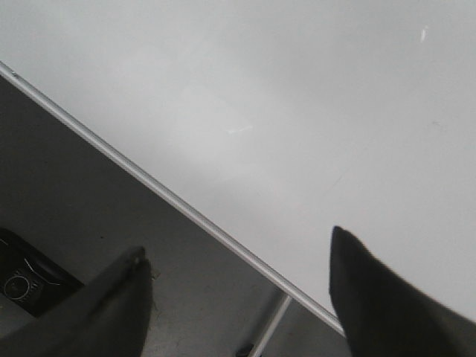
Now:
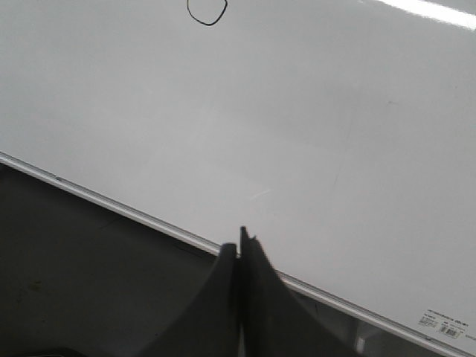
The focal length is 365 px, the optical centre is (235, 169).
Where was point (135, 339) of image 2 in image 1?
[80, 237]
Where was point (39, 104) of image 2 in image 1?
out of view
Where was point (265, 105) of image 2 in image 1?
[289, 77]
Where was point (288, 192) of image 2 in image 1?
[282, 180]
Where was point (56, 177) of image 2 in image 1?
[14, 73]
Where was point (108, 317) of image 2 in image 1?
[55, 209]
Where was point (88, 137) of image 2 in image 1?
[58, 40]
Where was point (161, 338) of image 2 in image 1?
on the gripper
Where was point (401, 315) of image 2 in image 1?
hidden
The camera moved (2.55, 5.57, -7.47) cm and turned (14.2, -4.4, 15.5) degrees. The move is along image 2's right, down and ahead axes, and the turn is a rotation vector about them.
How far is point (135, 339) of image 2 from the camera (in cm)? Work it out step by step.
Match in image 1: (80, 237)
Lens distortion: small
Without the rotation = (80, 237) rotated by (-14.2, 4.4, -15.5) degrees = (137, 372)
Disparity in y = 372 - 339 = 33 px
Pixels from centre = 372 - 169 = 203 px
Depth = (focal length × move down - pixels from centre × move ahead) / disparity = (365 × 5.57 - 203 × (-7.47)) / 33 = (2033.05 - (-1516.41)) / 33 = 3549.46 / 33 = 107.6 cm
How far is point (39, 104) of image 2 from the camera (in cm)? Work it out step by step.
Match in image 1: out of view, so can't triangulate
Estimated depth ≈ 48.3 cm
